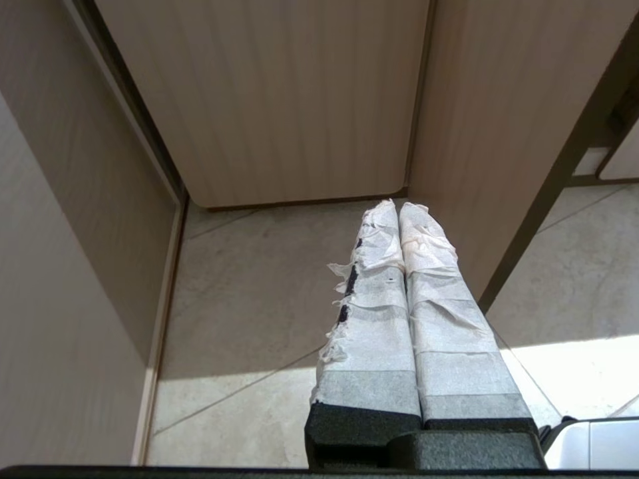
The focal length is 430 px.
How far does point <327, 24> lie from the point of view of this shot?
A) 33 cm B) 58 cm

B

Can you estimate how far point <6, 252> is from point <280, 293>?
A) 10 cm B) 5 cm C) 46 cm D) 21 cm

C

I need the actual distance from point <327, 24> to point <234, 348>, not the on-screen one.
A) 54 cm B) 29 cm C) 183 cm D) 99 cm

A

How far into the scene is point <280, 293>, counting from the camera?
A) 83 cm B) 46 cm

A

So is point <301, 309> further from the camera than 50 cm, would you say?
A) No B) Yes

B

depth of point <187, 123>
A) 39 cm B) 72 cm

B

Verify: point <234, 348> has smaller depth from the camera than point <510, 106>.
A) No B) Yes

A

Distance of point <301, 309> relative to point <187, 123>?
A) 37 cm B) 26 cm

A

